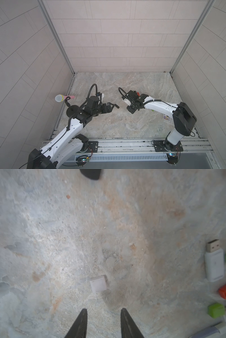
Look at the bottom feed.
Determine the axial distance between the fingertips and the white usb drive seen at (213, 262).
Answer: Approx. 5.5 cm.
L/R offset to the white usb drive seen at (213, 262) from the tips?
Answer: It comes to 15.3 cm right.
